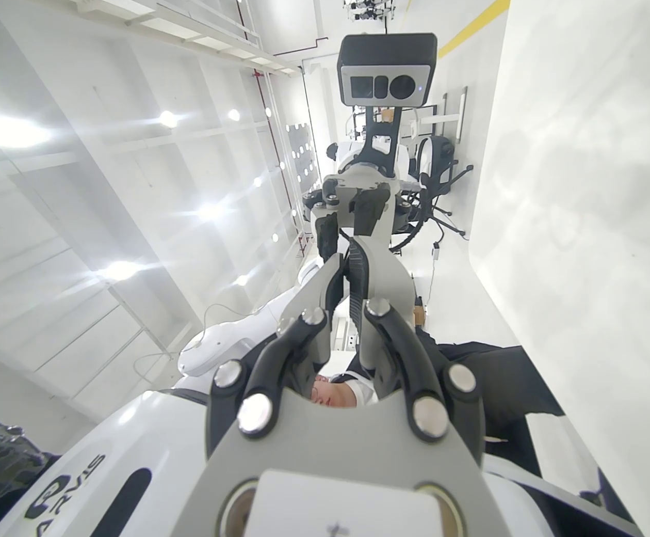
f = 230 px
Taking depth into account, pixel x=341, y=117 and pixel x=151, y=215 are 4.74 m apart.
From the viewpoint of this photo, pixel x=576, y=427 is 0.23 m away.
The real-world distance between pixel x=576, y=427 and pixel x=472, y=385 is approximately 0.30 m.
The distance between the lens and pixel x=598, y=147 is 0.17 m.
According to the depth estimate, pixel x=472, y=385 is 0.06 m from the camera.
